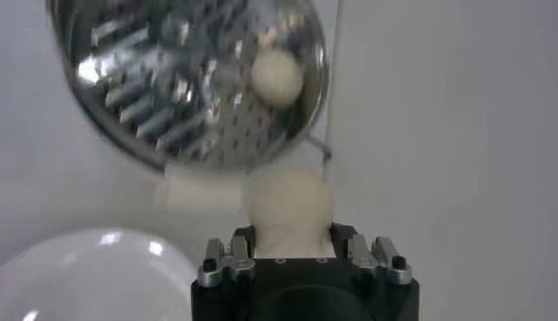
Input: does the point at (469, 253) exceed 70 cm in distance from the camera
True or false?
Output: False.
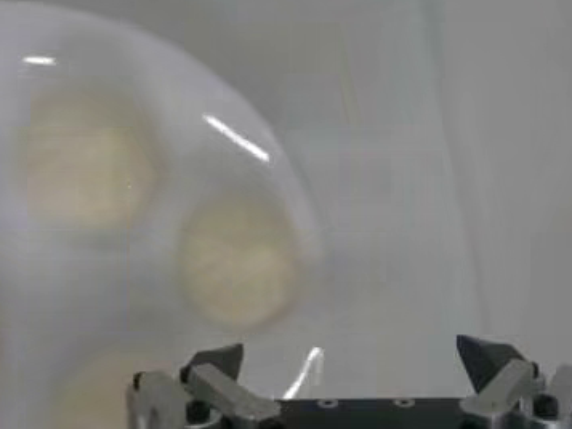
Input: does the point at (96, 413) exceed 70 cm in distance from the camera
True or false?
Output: False.
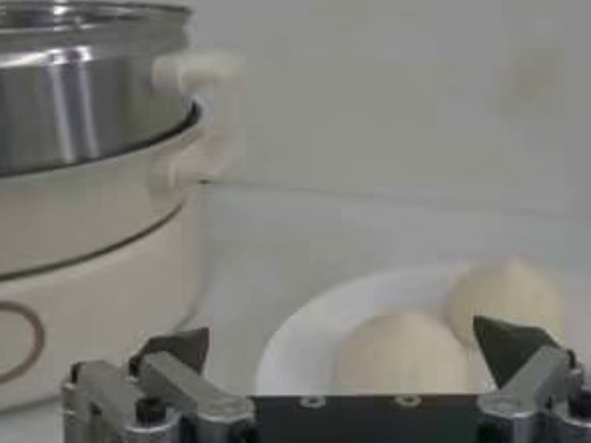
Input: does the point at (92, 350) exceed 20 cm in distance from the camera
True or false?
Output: True.
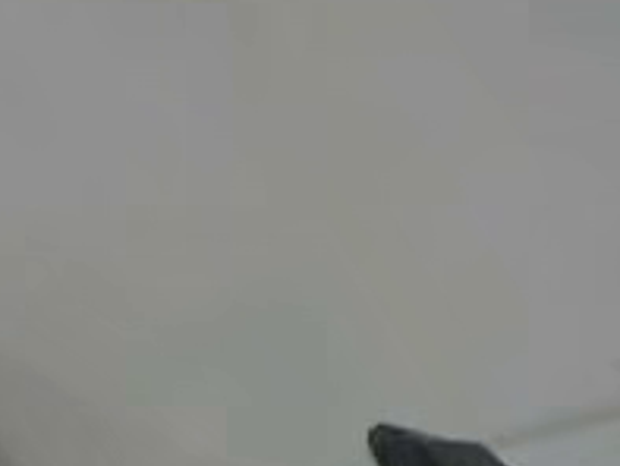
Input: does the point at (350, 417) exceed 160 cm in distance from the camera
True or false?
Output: False.
